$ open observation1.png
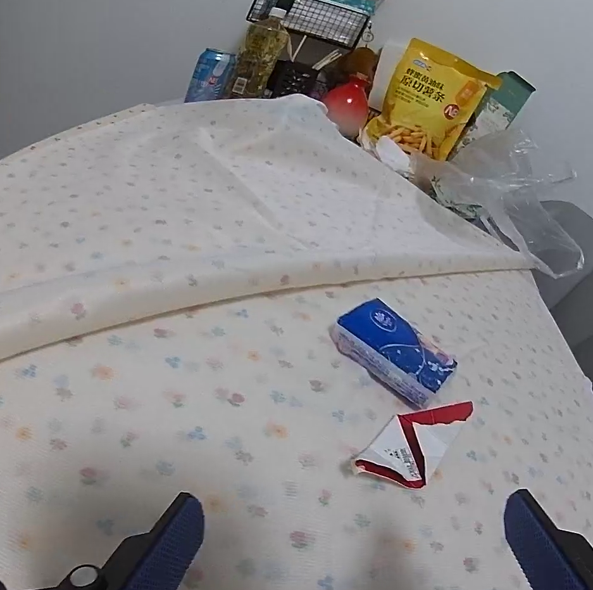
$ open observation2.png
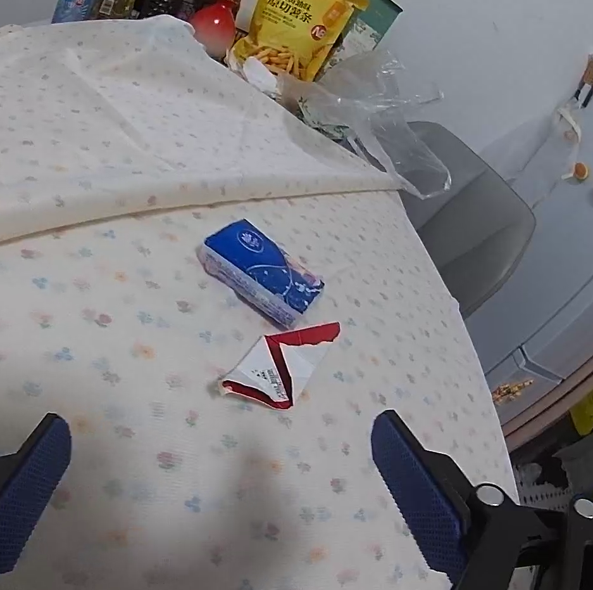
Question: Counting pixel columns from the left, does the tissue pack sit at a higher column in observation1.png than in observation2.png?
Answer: yes

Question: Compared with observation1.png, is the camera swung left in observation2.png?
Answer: no

